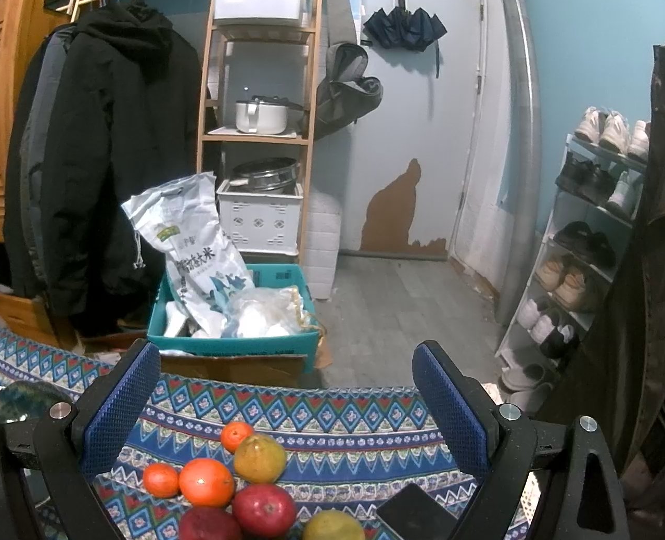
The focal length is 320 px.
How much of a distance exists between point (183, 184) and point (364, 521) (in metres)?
0.684

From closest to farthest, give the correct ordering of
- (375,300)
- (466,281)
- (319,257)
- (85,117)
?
(85,117)
(319,257)
(375,300)
(466,281)

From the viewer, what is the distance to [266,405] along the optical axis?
433 millimetres

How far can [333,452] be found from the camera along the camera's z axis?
0.396 meters

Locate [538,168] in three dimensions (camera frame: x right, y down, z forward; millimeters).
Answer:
(930, -427, 1160)

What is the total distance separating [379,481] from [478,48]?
194.7cm

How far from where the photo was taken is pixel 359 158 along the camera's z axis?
157.4cm

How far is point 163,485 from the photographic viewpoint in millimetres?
263

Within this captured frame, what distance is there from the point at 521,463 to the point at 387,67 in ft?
5.528

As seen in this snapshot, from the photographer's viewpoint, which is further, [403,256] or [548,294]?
[403,256]

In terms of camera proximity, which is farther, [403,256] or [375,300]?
[403,256]

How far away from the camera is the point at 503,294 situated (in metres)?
1.367

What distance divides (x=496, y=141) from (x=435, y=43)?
59.6 centimetres

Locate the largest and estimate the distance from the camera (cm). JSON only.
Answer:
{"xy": [206, 483], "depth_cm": 27.5}

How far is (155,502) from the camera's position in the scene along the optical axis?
262 mm

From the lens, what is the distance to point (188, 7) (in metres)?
0.740

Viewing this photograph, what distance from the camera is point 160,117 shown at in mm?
650

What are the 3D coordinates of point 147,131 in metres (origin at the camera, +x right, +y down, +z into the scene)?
(-0.413, -0.317, 0.593)
